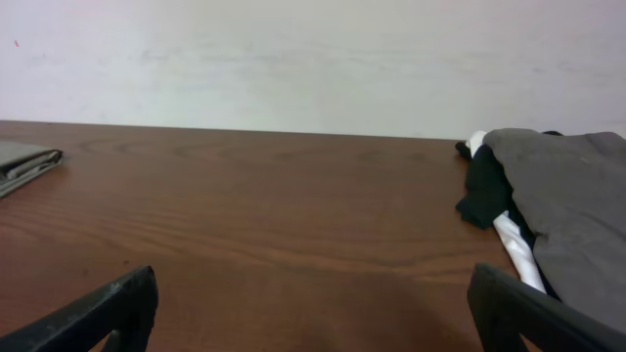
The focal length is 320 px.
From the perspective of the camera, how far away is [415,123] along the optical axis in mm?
593

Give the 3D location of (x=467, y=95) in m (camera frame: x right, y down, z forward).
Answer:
(0.275, -0.139, 0.553)

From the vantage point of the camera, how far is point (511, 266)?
324 millimetres

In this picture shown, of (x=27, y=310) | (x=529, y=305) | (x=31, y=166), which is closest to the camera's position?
(x=529, y=305)

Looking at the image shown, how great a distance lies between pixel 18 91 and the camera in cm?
68.5

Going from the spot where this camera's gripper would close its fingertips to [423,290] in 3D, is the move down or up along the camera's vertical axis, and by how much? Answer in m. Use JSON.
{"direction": "down", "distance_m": 0.076}

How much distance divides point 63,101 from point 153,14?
0.309 meters

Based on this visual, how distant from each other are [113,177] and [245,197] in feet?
0.735

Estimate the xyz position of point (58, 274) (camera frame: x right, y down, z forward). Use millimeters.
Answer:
(-259, 102, 323)

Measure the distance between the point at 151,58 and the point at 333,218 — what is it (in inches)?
18.81

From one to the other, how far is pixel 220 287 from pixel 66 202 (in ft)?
0.946

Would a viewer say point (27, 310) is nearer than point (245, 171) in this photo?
Yes

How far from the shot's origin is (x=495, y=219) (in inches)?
14.49

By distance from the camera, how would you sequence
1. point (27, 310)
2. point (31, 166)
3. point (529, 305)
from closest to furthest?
point (529, 305), point (27, 310), point (31, 166)

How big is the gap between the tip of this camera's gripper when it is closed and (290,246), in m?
0.266

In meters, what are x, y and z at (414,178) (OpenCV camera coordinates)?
(0.157, 0.006, 0.480)

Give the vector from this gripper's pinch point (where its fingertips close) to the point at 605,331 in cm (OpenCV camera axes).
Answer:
(5.5, -0.6, -3.7)

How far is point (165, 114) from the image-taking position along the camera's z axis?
0.659m

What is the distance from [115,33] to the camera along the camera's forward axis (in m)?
0.588

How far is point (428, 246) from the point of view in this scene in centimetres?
35.2

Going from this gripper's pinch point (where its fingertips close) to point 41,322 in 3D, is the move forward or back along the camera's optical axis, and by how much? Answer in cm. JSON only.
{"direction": "back", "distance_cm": 3.3}

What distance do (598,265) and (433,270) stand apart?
136 mm

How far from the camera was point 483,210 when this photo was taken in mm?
381

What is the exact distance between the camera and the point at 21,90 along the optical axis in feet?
2.244

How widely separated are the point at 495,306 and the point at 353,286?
0.774ft

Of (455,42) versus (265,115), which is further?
(265,115)
